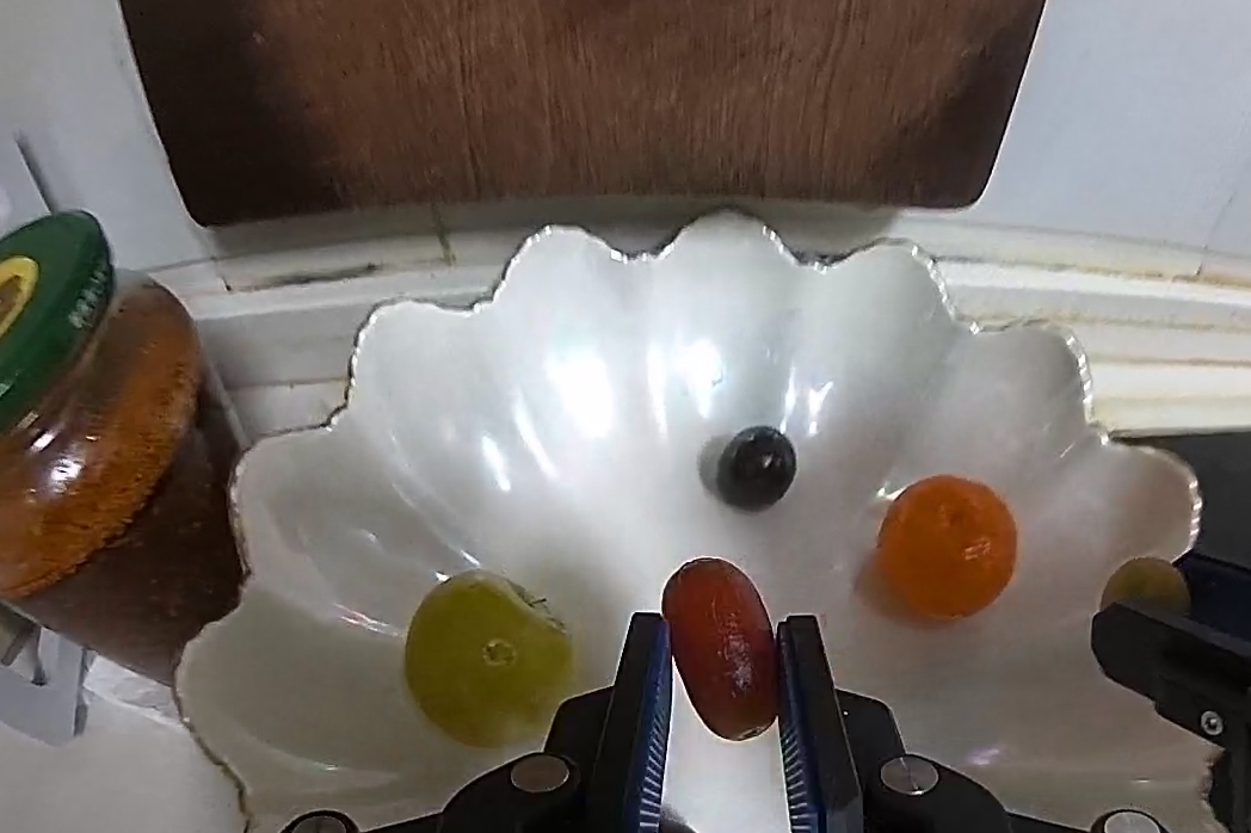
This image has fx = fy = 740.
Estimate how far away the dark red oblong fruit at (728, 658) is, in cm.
12.3
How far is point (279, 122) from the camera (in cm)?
17.4
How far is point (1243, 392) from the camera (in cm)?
32.2
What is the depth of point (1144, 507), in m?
0.20
